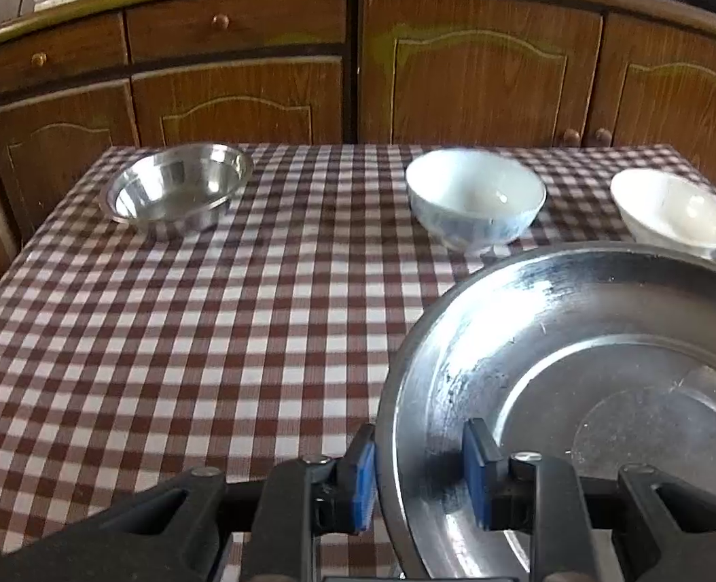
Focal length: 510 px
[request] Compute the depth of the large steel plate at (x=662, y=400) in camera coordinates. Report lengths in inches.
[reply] 6.7
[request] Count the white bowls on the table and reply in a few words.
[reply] Two white bowls
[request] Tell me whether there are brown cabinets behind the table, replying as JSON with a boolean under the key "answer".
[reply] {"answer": true}
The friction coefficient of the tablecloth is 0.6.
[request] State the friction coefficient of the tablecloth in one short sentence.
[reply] The tablecloth's friction coefficient is 0.6.
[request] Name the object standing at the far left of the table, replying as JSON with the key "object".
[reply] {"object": "metal bowl"}
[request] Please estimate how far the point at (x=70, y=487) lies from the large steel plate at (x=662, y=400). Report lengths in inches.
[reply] 13.6
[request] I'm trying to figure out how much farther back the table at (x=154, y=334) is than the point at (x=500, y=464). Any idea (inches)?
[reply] 11.1
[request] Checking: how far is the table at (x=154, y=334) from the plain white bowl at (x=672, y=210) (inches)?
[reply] 21.9
